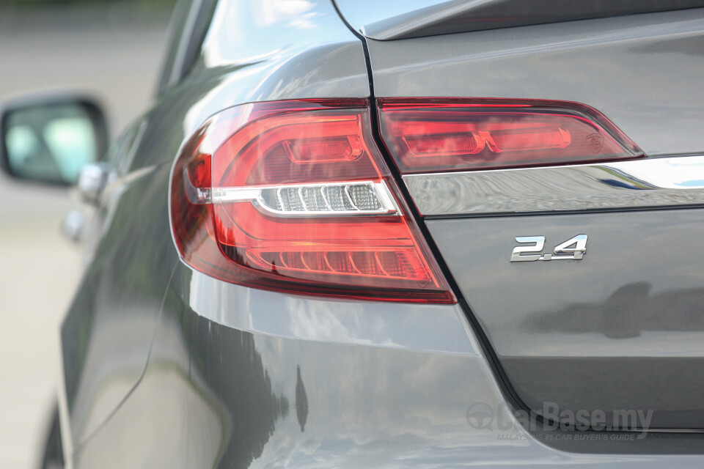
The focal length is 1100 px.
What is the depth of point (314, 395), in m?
1.288
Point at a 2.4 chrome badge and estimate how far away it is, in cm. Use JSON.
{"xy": [558, 253], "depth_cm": 127.8}
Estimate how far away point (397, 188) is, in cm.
131.4
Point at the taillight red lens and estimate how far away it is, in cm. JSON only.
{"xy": [298, 205], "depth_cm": 131.6}
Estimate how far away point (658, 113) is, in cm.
126.9
